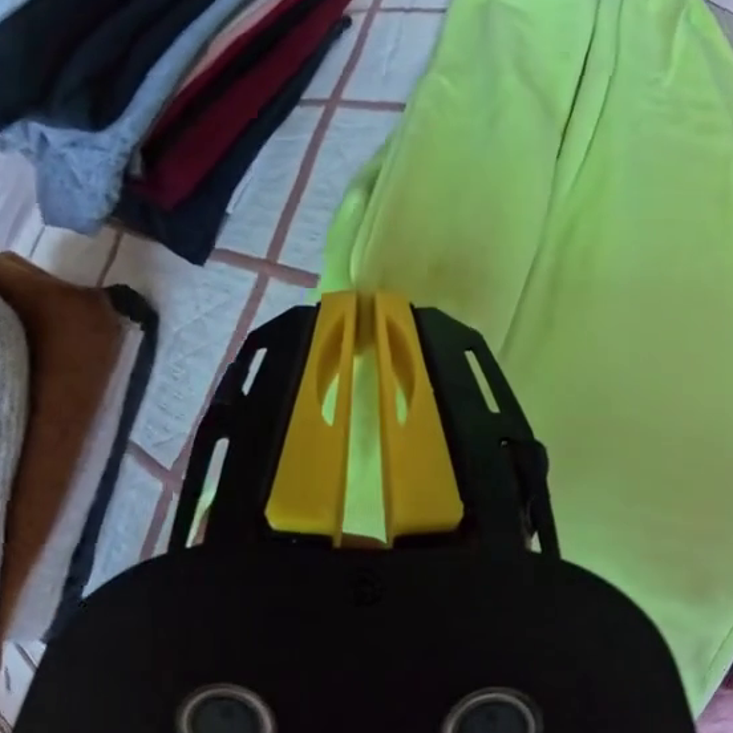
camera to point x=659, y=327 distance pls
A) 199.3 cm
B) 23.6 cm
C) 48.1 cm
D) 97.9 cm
B)
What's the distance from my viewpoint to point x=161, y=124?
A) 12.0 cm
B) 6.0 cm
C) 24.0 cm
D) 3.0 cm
C)
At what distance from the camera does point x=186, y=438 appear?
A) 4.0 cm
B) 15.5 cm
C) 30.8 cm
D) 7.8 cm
C)
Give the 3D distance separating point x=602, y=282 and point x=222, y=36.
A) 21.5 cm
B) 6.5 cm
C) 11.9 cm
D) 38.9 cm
D)
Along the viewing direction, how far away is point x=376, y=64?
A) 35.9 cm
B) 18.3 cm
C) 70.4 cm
A)
